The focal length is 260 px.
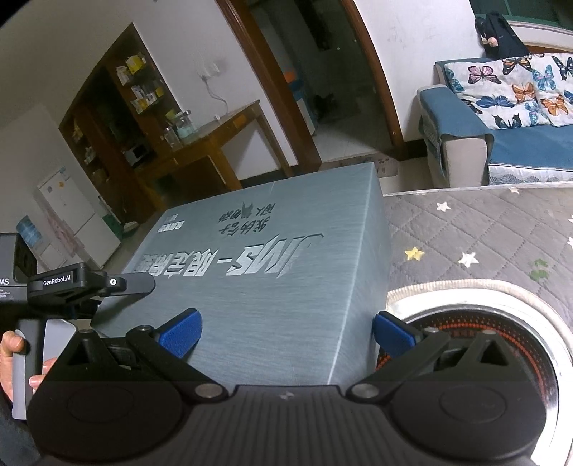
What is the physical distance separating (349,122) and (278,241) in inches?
129.58

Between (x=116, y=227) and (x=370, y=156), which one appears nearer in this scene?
(x=370, y=156)

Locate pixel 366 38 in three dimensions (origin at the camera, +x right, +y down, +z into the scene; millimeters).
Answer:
(520, -1343, 1274)

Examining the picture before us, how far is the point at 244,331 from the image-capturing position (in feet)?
0.41

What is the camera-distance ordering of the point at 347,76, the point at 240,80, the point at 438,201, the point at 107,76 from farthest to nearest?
the point at 347,76 → the point at 107,76 → the point at 240,80 → the point at 438,201

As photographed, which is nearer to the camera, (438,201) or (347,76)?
(438,201)

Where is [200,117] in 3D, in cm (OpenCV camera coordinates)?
(-75.7, -114.2, 206.4)

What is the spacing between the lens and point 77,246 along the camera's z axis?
2762 mm

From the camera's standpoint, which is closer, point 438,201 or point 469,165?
point 438,201

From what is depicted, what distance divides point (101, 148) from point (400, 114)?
3572mm

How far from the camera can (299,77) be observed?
3.03m

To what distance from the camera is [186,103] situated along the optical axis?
79.11 inches

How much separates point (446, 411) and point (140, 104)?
307.7cm

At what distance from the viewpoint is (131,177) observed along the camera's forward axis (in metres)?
3.21

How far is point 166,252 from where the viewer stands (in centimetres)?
21.6

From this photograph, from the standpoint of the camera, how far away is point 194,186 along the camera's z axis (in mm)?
2734

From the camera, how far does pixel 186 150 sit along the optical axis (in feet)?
4.69

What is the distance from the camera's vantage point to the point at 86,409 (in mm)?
38

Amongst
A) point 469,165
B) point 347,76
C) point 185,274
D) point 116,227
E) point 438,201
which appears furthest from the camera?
point 116,227

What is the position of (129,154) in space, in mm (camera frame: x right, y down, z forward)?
(-2381, -1402, 3361)

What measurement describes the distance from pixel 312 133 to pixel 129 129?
2.66 m

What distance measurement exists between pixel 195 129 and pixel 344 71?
7.367ft

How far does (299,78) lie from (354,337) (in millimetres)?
3504
